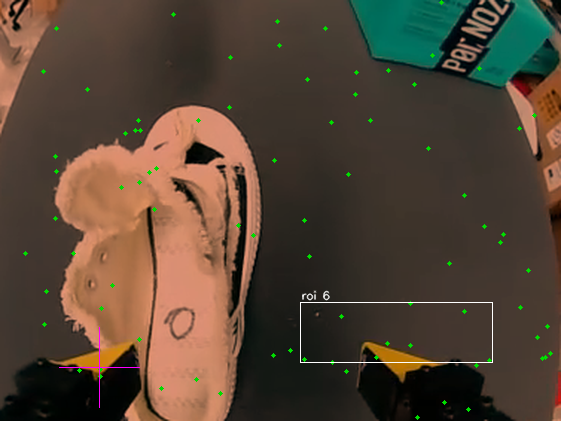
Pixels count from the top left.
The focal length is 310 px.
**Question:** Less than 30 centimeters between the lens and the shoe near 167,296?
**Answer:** Yes

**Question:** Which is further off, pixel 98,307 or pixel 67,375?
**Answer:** Pixel 98,307

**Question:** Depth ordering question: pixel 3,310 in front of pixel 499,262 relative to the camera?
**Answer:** Yes

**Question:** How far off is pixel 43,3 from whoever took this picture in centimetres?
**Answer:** About 104.8 centimeters

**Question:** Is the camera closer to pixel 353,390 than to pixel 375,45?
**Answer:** Yes

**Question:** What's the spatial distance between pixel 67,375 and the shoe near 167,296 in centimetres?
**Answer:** About 14.8 centimeters

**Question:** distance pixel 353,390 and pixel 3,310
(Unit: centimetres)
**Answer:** About 33.8 centimeters

